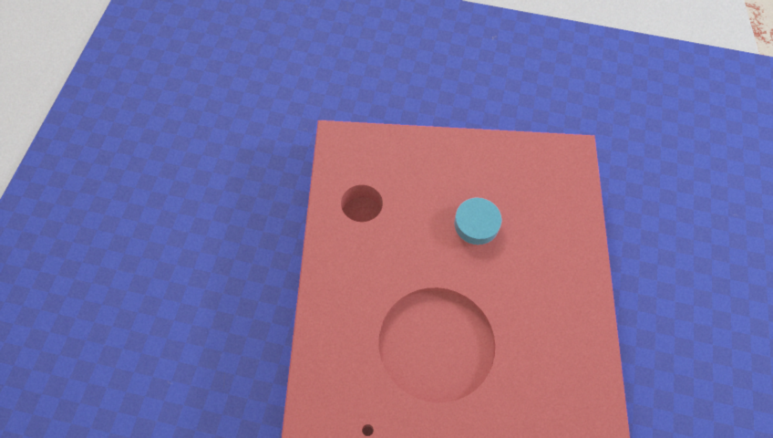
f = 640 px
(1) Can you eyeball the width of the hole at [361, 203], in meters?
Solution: around 0.02 m
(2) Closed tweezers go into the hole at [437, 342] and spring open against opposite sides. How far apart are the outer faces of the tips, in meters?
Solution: around 0.05 m
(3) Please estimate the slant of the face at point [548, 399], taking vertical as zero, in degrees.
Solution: around 90°
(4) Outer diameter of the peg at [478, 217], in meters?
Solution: around 0.02 m
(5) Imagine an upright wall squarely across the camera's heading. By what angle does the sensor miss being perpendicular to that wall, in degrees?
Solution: around 26°
